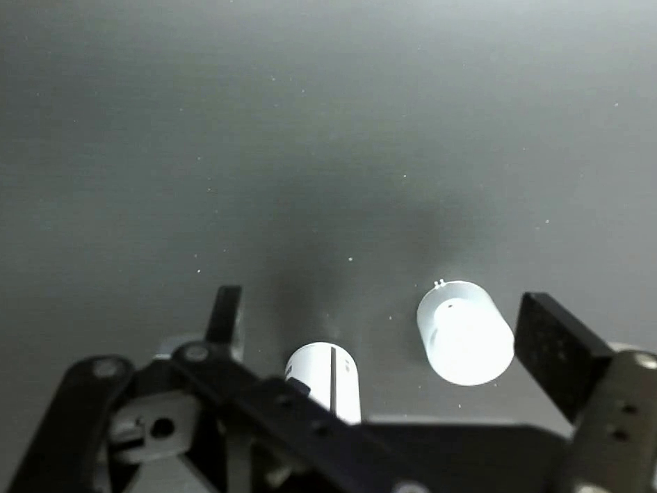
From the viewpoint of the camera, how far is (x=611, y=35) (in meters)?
0.349

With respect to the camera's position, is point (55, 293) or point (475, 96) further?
point (55, 293)

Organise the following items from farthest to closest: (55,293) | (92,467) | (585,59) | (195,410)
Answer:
(55,293) > (585,59) > (195,410) > (92,467)

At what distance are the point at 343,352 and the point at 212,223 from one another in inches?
5.87

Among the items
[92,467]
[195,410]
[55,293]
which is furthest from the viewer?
[55,293]

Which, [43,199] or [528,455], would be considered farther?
[43,199]

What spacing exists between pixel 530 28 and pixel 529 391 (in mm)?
280

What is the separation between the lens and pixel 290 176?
0.379 metres

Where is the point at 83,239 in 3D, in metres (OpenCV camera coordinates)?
(-0.198, -0.006, 0.396)

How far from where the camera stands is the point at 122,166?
0.377 m

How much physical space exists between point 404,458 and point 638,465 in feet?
0.114

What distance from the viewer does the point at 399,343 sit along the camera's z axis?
0.423 meters

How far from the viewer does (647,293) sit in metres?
0.408

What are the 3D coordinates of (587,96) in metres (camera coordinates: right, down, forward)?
(0.174, -0.102, 0.362)

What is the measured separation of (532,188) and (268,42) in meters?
0.214

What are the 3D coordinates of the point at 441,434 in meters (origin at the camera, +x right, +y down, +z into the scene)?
(0.021, 0.035, 0.095)

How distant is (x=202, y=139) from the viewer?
370mm

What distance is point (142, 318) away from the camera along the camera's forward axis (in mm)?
419

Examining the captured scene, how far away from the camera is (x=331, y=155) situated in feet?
1.226

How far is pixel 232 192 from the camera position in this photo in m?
0.383

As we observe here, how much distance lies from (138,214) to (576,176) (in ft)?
1.067

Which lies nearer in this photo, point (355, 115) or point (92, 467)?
point (92, 467)
